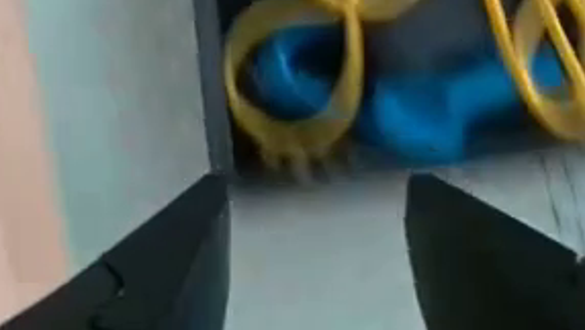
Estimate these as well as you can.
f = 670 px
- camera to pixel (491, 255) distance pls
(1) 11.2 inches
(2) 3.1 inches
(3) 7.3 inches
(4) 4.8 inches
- 2
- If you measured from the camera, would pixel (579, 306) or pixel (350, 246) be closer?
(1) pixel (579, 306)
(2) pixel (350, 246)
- 1
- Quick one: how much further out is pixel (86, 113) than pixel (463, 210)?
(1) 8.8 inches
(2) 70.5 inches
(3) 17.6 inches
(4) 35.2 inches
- 1
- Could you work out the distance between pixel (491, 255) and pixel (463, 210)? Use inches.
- 0.5 inches.
